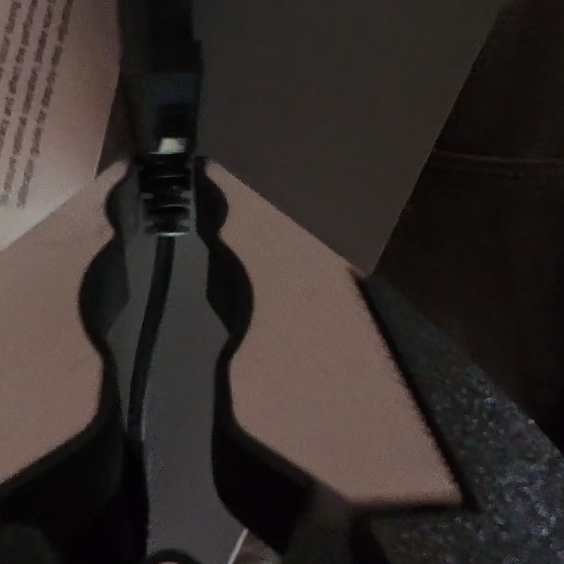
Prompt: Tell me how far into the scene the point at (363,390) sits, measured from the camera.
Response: 81 mm.

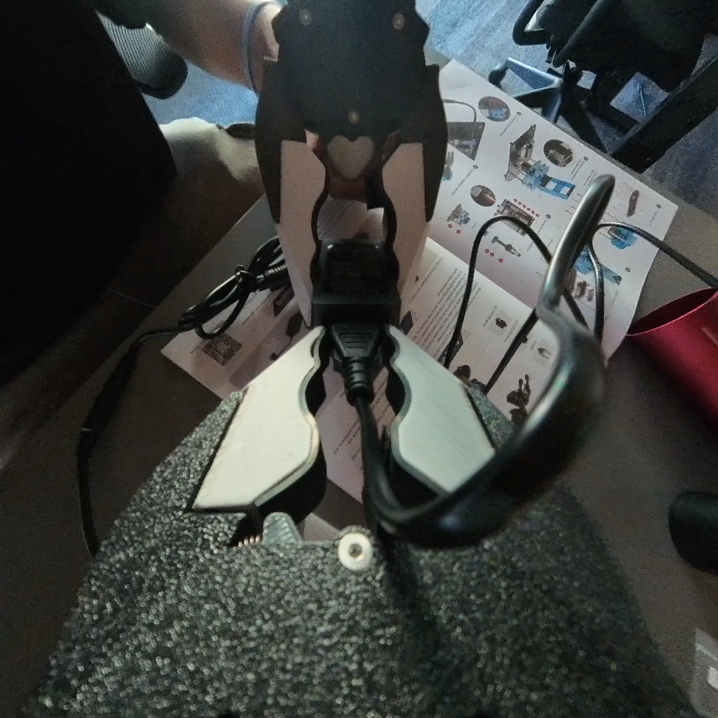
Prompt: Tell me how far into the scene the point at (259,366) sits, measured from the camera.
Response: 219 mm.

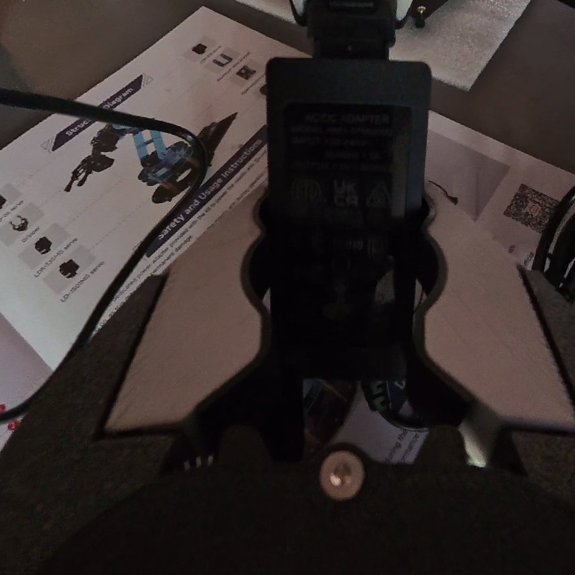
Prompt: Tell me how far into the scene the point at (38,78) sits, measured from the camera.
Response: 265 mm.

